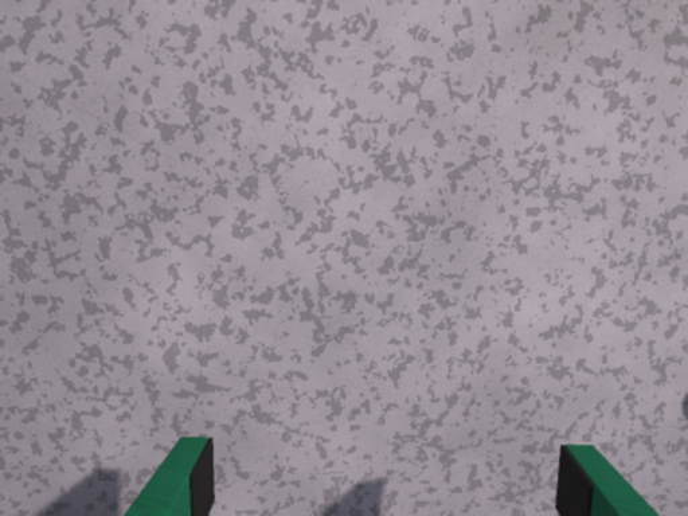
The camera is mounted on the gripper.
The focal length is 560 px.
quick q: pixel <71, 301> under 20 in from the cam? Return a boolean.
True

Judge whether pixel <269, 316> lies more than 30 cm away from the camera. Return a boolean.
False

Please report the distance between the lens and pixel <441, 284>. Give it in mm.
194 mm

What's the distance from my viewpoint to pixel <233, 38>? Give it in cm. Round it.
17 cm

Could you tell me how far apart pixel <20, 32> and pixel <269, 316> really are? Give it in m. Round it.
0.11 m

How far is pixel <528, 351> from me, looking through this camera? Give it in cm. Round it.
20 cm

